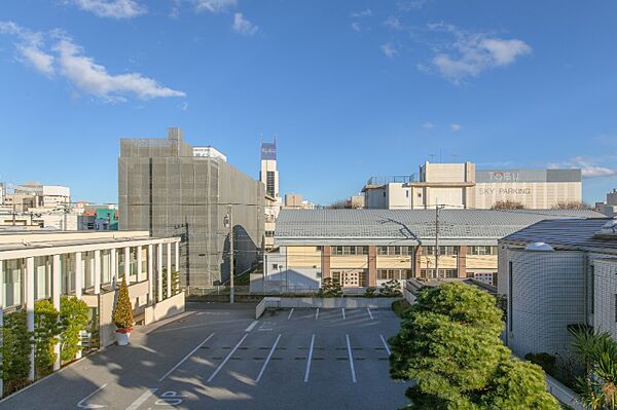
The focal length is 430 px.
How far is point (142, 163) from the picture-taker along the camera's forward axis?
3800 cm

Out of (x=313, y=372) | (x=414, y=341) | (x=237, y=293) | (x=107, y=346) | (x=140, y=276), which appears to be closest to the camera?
(x=414, y=341)

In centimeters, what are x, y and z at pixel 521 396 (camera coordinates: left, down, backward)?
(-347, 311, -696)

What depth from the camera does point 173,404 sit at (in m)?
13.0

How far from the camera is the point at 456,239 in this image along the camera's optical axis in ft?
120

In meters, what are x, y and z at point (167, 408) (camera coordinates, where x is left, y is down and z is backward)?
(4.19, 6.03, -12.69)

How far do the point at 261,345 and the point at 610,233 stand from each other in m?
14.3

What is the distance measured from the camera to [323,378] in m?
15.0

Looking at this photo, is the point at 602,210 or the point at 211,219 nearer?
the point at 211,219

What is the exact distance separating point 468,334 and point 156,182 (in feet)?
111

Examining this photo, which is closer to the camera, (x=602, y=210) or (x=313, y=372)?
(x=313, y=372)

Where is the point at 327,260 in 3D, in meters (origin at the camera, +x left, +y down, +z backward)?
(-1.60, 4.66, -35.97)

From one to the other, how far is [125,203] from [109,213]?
112 feet

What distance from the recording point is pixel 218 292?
35.2 meters

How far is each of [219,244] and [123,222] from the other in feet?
28.5

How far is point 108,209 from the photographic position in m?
75.8

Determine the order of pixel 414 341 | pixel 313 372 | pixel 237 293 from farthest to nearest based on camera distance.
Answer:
pixel 237 293 → pixel 313 372 → pixel 414 341

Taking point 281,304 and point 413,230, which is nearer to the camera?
point 281,304

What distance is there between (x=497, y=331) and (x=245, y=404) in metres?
7.53

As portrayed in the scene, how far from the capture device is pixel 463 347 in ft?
26.9

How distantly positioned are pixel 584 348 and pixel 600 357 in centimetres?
54

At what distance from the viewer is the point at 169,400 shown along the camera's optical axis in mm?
13281

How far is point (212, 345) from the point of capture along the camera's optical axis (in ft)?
64.6
